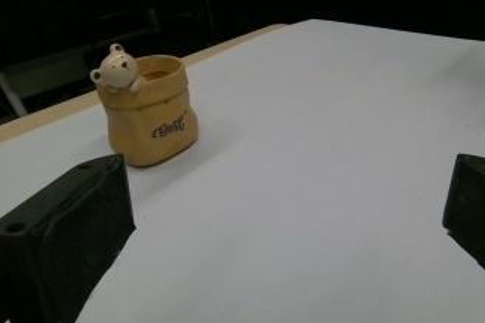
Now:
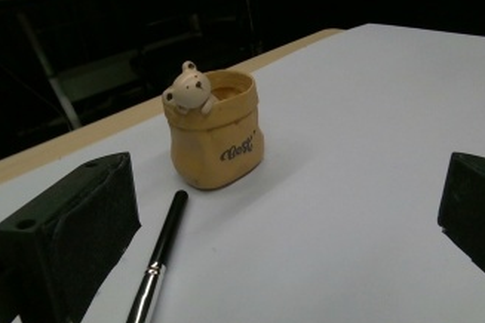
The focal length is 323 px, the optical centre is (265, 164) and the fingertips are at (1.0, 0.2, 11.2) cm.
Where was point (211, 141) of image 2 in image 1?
[141, 119]
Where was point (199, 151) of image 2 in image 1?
[131, 129]
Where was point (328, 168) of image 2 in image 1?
[256, 145]
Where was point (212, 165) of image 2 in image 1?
[144, 142]
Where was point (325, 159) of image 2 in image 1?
[254, 138]
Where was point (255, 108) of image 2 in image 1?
[185, 89]
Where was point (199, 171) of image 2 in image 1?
[132, 148]
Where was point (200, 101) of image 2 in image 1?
[128, 80]
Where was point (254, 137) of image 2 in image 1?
[185, 116]
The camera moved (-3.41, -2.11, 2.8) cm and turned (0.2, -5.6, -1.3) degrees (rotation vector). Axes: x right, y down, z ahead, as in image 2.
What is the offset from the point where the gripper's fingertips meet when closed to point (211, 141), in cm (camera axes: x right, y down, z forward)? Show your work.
In image 1: (141, 119)
Lens distortion: small
With the camera's turn undone = (141, 119) rotated by (-0.2, 5.6, 1.3) degrees = (177, 119)
Disparity in x = 177 - 211 = -34 px
Pixels from centre = 177 - 265 = -88 px
Depth = (focal length · move right - pixels from centre · move ahead) / disparity = (323 · (-3.41) - (-88) · 2.8) / (-34) = (-1101.43 - (-246.4)) / (-34) = -855.03 / (-34) = 25.1 cm
Right of the camera = (x - centre x) · depth / focal length = (211 - 265) · 25.1 / 323 = -4.2 cm
Down from the camera = (y - centre y) · depth / focal length = (141 - 164) · 25.1 / 323 = -1.8 cm
Offset = (right, down, depth) - fingertips = (-4.2, -1.8, 25.1) - (1.0, 0.2, 11.2) = (-5.2, -2.0, 13.9) cm
Is that point where the fingertips would close? no
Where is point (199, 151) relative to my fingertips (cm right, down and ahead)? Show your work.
In image 1: (131, 129)
Lens distortion: small
With the camera's turn undone = (131, 129) rotated by (-0.2, 5.6, 1.3) degrees = (167, 129)
Disparity in x = 167 - 199 = -32 px
Pixels from centre = 167 - 265 = -98 px
Depth = (focal length · move right - pixels from centre · move ahead) / disparity = (323 · (-3.41) - (-98) · 2.8) / (-32) = (-1101.43 - (-274.4)) / (-32) = -827.03 / (-32) = 25.8 cm
Right of the camera = (x - centre x) · depth / focal length = (199 - 265) · 25.8 / 323 = -5.3 cm
Down from the camera = (y - centre y) · depth / focal length = (151 - 164) · 25.8 / 323 = -1.0 cm
Offset = (right, down, depth) - fingertips = (-5.3, -1.0, 25.8) - (1.0, 0.2, 11.2) = (-6.3, -1.2, 14.6) cm
Is that point where the fingertips would close? no
